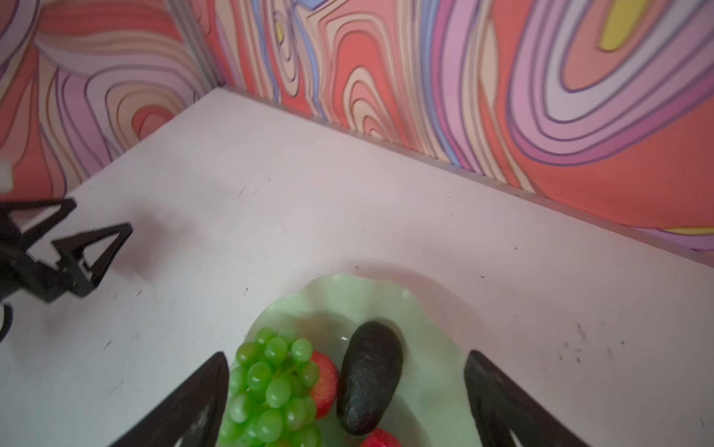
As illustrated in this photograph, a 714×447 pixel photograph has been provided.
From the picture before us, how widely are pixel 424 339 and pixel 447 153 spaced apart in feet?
1.037

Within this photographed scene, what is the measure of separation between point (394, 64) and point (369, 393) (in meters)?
0.422

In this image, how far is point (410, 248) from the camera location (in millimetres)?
348

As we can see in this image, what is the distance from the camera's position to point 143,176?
0.475 metres

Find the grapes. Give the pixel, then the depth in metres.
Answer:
(275, 385), 0.188 metres

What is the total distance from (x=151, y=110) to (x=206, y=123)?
5.85 inches

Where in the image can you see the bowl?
(432, 321)

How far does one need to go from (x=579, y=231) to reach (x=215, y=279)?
50.3 centimetres

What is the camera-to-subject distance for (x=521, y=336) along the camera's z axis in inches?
11.01

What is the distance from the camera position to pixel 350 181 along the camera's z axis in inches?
16.76

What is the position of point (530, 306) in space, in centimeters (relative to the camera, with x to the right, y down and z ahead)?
(21.6, 9.5, 29.6)

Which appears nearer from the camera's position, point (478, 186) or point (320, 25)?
point (478, 186)

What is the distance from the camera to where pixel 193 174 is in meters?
0.468

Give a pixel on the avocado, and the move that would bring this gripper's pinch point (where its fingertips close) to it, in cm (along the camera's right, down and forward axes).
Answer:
[369,377], offset (2.0, 8.1, 12.9)

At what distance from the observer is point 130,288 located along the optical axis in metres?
0.350

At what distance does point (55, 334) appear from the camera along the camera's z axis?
323 millimetres

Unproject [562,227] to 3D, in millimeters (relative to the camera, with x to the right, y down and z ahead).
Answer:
(298, 9, 347)

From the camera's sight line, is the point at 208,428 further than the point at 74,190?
No

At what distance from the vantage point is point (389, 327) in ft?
0.848

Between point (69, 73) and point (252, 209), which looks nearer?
point (252, 209)
